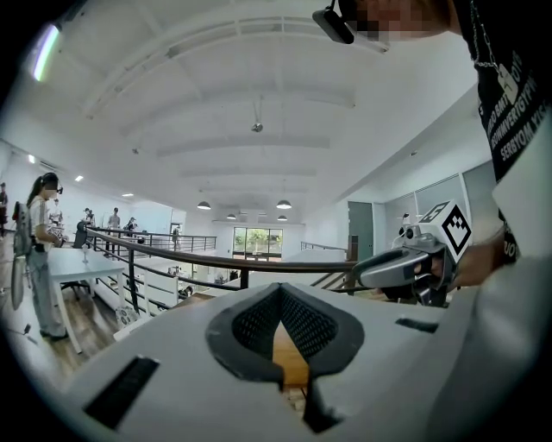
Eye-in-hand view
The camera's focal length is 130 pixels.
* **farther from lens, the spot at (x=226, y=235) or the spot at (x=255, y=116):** spot at (x=226, y=235)
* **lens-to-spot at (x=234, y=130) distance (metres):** 2.88
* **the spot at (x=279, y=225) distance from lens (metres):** 7.38
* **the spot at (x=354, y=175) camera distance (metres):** 2.16
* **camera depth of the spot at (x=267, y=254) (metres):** 7.34
